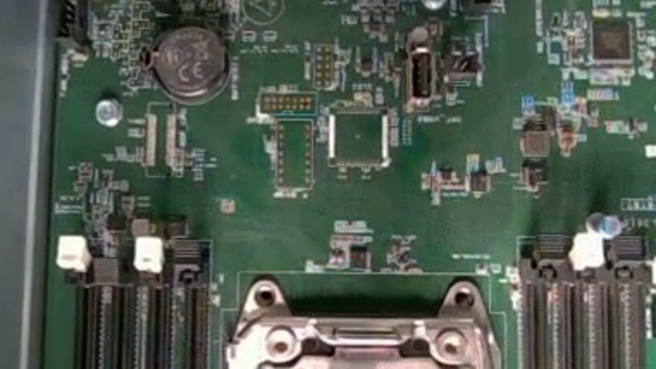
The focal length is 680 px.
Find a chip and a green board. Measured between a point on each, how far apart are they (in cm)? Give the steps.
Chip: pixel (612, 37), depth ≈ 19.9 cm
Green board: pixel (333, 183), depth ≈ 19.6 cm
Offset in the image plane ≈ 9.2 cm
Depth offset = 19.9 − 19.6 = 0.3 cm
Total distance = √(offset in the image plane² + depth offset²) = √(9.2² + 0.3²) = 9.2 cm
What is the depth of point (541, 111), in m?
0.198
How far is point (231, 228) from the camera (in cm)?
19.6
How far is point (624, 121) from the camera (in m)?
0.197
